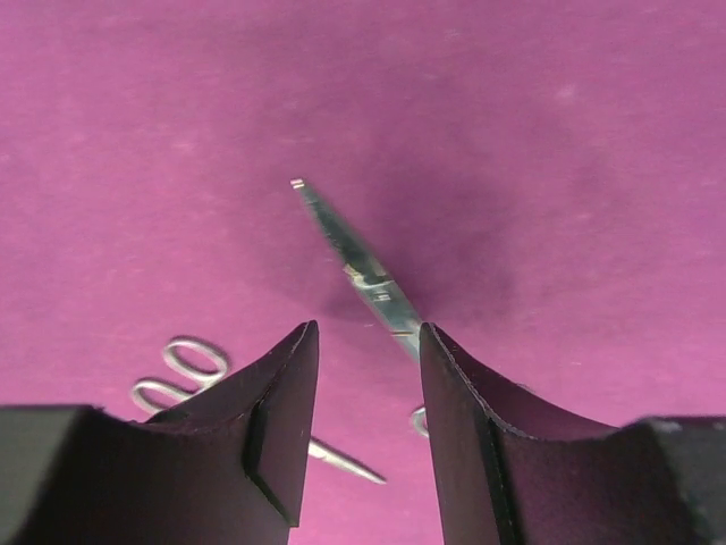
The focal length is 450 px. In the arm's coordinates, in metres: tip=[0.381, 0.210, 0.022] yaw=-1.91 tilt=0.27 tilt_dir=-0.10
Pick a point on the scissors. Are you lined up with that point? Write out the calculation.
Scissors: at (371, 281)
Going straight down, the gripper lands at: (370, 313)
Gap right in the picture ≈ 0.000 m
Gap up in the picture ≈ 0.014 m
Picture right, in the arm's axes = (cos(yaw), sin(yaw)) = (cos(-1.91), sin(-1.91)) = (-0.333, -0.943)
Picture up, in the arm's axes = (-sin(yaw), cos(yaw)) = (0.943, -0.333)
Move = gap right * picture right + gap up * picture up = 0.000 * (-0.333, -0.943) + 0.014 * (0.943, -0.333) = (0.013, -0.005) m
Target = tip + move = (0.381, 0.210) + (0.013, -0.005) = (0.394, 0.205) m
Length of the move = sqrt(0.013^2 + (-0.005)^2) = 0.014 m
Lined up (within 0.02 m)? 0.014 < 0.02, so yes
